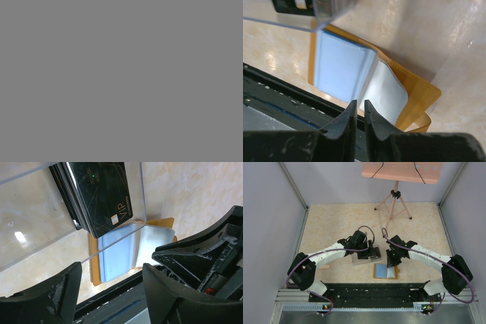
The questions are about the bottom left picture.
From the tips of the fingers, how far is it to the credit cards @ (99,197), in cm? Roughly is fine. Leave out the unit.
7

